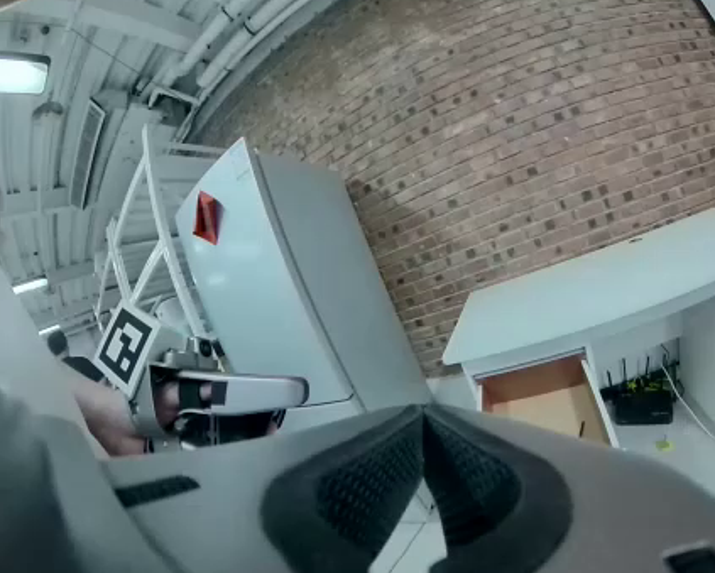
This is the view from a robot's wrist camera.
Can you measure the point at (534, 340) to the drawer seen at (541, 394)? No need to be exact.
255 mm
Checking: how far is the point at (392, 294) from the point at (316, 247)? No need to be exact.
525 mm
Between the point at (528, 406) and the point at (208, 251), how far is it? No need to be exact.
1133 mm
